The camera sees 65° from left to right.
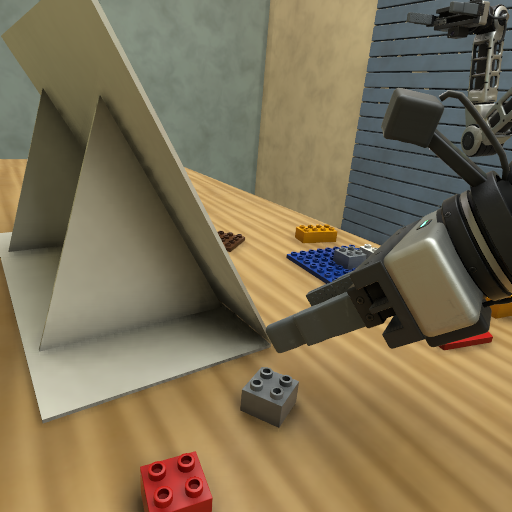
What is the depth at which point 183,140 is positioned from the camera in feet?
10.929

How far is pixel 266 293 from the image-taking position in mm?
476

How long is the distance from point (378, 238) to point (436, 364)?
244.9 centimetres

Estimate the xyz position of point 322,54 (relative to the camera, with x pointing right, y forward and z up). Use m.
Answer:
(0.490, 2.942, 1.485)

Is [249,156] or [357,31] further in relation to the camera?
[249,156]

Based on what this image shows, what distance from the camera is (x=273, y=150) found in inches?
140.94

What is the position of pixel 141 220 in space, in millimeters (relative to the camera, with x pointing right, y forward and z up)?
(-99, 345, 31)

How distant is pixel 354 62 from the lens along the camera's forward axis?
2714mm

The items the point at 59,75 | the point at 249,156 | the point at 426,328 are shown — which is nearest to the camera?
the point at 426,328

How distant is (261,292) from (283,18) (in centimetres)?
339.4

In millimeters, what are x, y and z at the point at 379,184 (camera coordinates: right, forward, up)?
(818, 2646, 474)

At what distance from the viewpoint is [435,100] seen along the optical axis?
20.1 centimetres

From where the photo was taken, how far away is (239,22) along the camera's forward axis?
3.258 m

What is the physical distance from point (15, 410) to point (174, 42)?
3.281m

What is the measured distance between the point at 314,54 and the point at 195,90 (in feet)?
3.206

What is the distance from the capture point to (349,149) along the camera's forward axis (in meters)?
2.855

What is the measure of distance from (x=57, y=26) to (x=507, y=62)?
7.453 feet

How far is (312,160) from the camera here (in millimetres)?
3183

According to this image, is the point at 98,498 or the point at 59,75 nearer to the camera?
the point at 98,498

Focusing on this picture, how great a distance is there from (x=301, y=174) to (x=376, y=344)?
303.3 centimetres

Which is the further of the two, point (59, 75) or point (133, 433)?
point (59, 75)

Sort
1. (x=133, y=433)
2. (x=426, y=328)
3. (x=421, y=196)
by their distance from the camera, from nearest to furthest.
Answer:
(x=426, y=328) < (x=133, y=433) < (x=421, y=196)

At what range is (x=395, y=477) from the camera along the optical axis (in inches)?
9.80
